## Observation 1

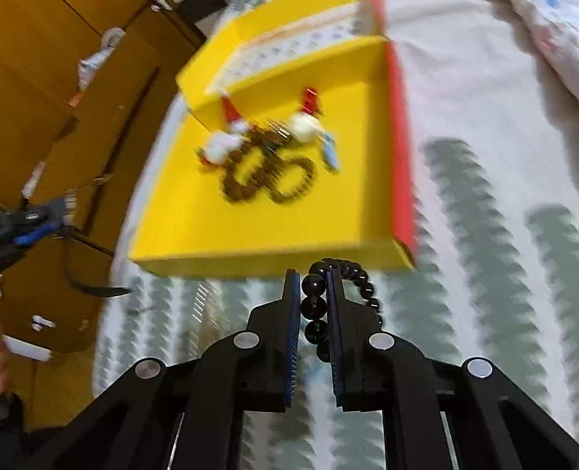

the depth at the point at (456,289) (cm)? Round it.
22cm
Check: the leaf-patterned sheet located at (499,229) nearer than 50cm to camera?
yes
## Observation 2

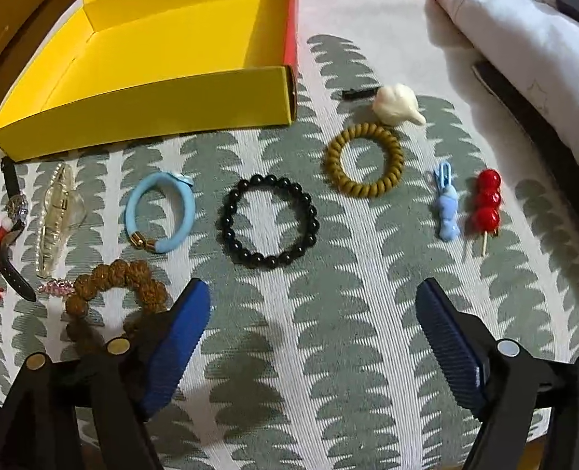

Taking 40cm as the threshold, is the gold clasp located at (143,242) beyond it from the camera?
no
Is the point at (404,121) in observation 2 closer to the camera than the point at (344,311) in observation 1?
no
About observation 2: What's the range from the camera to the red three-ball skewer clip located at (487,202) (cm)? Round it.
19cm
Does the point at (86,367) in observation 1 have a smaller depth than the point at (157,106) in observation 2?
no
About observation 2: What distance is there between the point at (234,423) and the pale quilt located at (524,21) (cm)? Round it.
41cm
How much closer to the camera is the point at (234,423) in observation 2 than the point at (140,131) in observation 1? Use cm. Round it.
97cm
